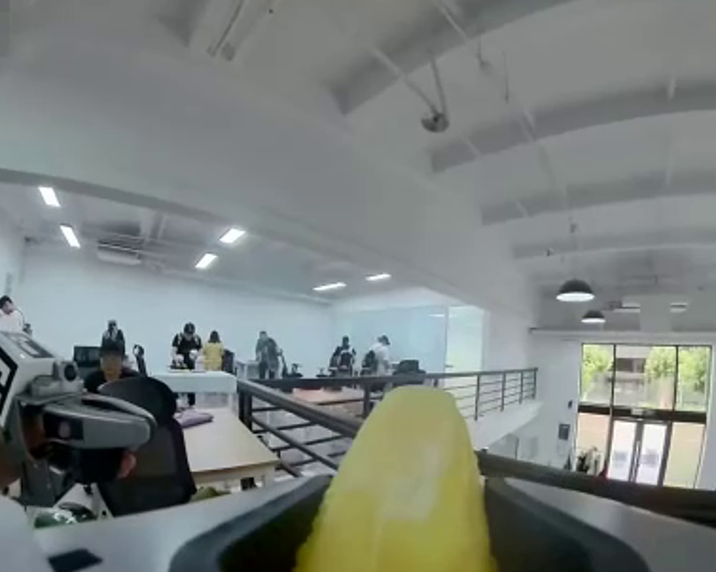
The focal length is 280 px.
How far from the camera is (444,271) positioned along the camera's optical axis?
3.770 m

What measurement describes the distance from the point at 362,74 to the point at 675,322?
683.2cm

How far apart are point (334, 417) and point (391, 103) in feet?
9.347

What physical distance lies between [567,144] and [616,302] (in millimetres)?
4059

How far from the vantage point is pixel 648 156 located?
7.500 ft

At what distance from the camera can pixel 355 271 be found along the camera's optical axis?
6.301m

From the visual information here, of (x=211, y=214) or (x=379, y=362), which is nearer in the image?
(x=211, y=214)

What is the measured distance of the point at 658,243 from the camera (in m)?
3.190

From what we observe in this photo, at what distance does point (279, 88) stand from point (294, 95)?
5.91 inches

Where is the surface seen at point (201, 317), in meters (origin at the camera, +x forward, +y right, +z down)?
(5.913, -3.342, 0.580)

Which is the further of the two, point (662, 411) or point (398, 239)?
point (662, 411)

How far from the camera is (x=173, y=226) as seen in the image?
5193mm

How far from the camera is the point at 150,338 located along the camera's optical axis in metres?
5.268

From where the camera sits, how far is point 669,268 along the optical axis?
3.573m

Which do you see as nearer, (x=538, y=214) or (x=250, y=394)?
(x=250, y=394)

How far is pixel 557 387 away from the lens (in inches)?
223.43

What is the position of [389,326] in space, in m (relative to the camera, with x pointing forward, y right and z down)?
(5.872, 0.637, 0.840)
